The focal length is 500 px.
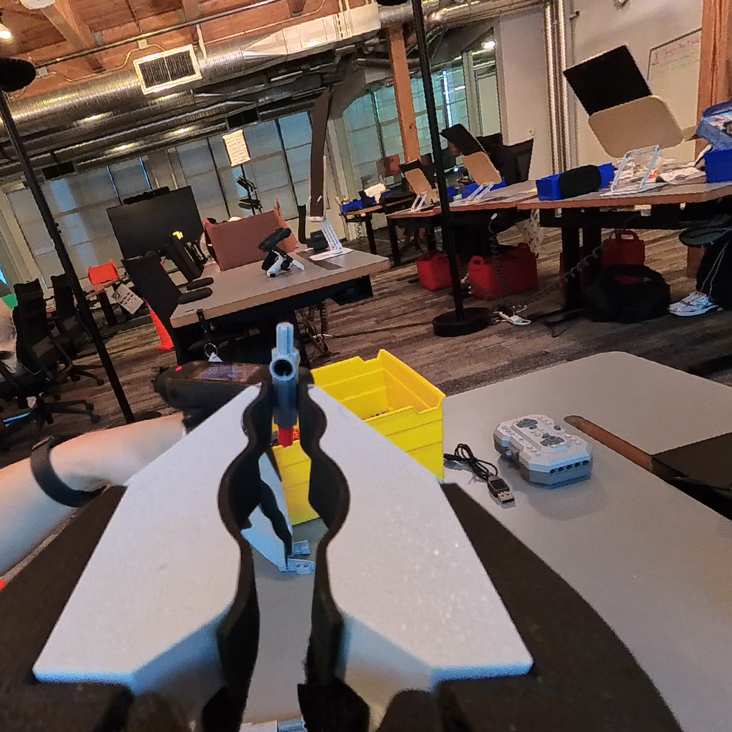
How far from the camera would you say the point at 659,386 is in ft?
2.239

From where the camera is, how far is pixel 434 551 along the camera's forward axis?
0.080m

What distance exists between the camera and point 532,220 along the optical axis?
14.254ft

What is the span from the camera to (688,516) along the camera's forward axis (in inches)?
17.63

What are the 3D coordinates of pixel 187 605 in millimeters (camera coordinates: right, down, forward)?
(-26, 35, 65)

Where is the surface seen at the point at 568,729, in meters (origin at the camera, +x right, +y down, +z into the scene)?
(0.022, 0.042, 0.057)

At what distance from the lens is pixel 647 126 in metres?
2.328

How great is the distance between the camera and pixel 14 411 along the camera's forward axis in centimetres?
363.8

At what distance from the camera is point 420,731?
5.4cm

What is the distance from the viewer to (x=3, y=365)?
288.9cm

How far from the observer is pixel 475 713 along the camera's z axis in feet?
0.187
